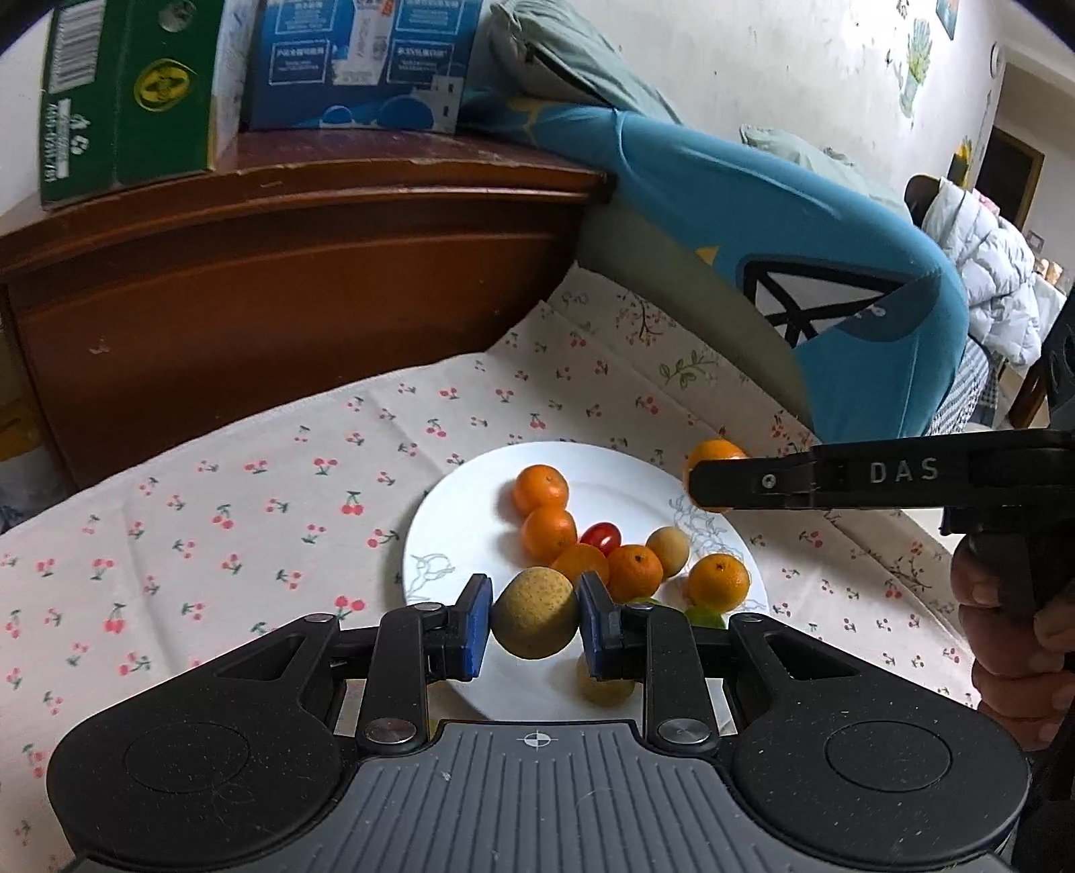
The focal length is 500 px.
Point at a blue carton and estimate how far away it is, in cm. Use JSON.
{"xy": [363, 60], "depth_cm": 36.8}
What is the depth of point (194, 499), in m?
0.242
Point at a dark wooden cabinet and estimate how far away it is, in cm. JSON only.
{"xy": [282, 268], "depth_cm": 28.1}
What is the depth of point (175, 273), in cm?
23.4
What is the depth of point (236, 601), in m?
0.209
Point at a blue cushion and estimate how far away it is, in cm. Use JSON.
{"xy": [806, 255], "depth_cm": 26.8}
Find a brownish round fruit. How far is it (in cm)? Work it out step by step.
Position in the image: (668, 550)
Opposite edges: (660, 528), (681, 569)
Span in the image = √((681 - 660)² + (569 - 528)²) = 46 px
Actual span ≈ 2.6 cm
Depth = focal length · actual span / span in the image = 500 · 2.6 / 46 = 28.3 cm
